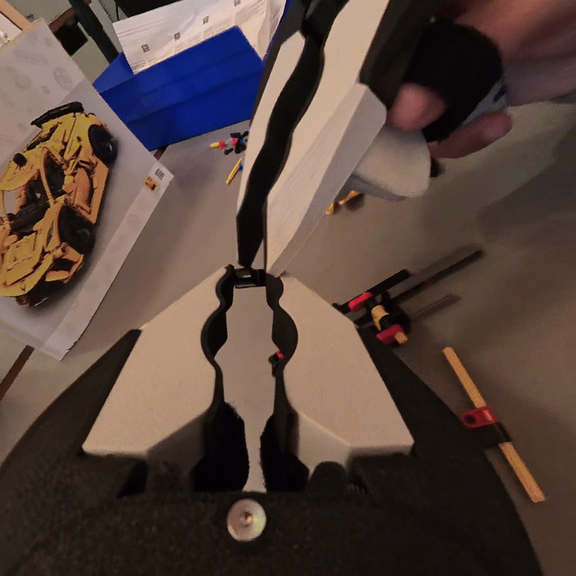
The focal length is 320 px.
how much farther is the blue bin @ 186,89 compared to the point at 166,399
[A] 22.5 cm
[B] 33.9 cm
B
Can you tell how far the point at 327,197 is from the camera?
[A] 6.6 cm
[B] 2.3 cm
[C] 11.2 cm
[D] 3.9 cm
C
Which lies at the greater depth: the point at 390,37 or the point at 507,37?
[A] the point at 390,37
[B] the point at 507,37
B
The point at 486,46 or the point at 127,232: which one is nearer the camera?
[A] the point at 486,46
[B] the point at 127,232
A
